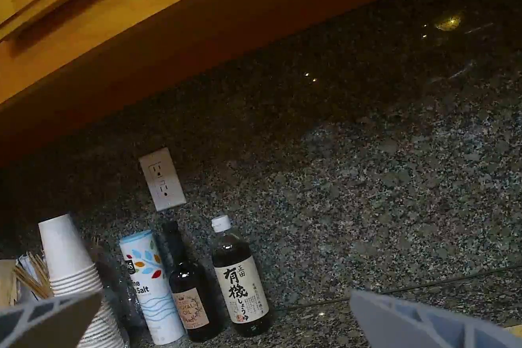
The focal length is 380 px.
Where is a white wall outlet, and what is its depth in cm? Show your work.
Position in the image: (159, 171)
Edge pixels: (152, 152), (171, 206)
Apparent span = sqrt((171 - 152)^2 + (206 - 152)^2) = 57 px
Real span: about 11.0 cm
Depth = focal length * real span / apparent span = 380 * 11.0 / 57 = 73.3 cm
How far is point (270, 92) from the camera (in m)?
0.63
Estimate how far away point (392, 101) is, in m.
0.57
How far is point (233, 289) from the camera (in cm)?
61.9
